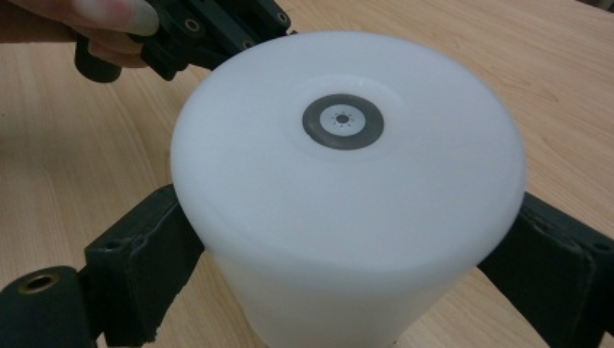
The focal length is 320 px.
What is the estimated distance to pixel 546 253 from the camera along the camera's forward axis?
2.53 inches

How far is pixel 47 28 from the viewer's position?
0.535ft

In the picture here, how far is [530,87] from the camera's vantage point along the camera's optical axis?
10.55 inches

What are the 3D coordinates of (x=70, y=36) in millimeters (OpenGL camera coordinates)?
(-128, 74, -169)

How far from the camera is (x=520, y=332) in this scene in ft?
0.50

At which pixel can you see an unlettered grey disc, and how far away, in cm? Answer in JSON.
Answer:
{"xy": [342, 122], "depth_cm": 6.9}

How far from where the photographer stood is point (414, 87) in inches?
2.95

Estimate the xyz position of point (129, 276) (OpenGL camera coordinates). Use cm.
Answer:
(-3.3, -1.9, -5.8)

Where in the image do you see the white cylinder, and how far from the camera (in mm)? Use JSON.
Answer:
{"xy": [346, 196], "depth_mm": 60}

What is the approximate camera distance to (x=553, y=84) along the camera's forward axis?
27.0cm

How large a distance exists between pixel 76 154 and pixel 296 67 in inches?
9.01

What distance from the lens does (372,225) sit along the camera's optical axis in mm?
56

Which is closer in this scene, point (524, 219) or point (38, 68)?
point (524, 219)

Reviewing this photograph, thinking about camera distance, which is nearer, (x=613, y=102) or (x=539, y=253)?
(x=539, y=253)

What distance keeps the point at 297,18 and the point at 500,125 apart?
0.33 metres

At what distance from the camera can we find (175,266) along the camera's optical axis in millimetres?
74

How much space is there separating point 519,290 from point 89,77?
0.22 m

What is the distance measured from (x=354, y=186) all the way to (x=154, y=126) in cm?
23.2
